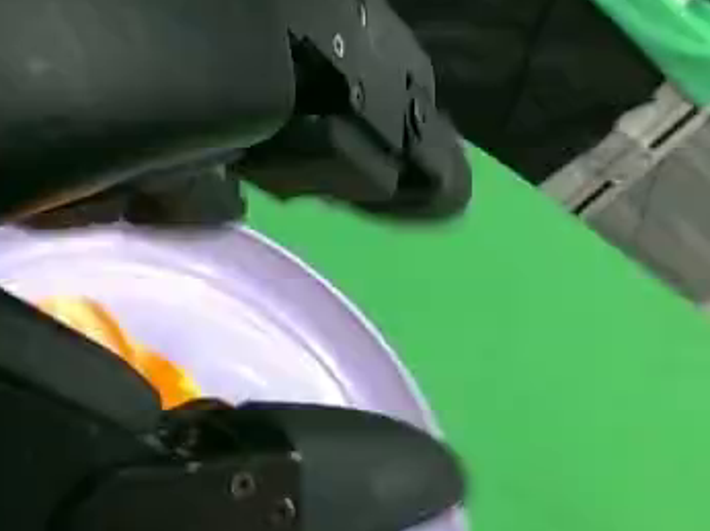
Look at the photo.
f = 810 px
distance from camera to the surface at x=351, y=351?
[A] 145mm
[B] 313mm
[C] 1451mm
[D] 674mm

B

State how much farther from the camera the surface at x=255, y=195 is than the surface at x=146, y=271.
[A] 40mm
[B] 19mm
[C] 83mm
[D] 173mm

C

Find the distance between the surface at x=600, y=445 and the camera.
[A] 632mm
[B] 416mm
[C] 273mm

B

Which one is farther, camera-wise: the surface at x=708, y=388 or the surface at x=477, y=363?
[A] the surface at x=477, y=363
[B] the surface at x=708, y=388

B

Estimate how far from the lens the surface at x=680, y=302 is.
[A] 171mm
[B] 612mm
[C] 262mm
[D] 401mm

B

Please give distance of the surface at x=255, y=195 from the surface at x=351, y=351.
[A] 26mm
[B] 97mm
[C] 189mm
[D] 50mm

B

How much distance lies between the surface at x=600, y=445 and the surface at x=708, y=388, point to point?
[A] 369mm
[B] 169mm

B

